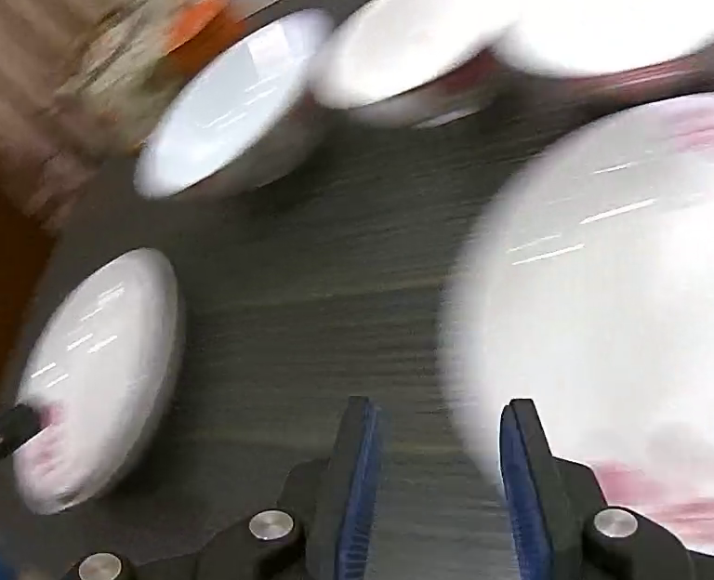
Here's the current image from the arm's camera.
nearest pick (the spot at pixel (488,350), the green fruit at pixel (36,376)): Not in the image.
camera range gap the spot at pixel (323,324) over the spot at pixel (337,529) (mm): 193
nearer the camera, the spot at pixel (205,242) or the small plate at pixel (707,336): small plate at pixel (707,336)
the spot at pixel (568,158)–the spot at pixel (393,499) distance (mm): 155
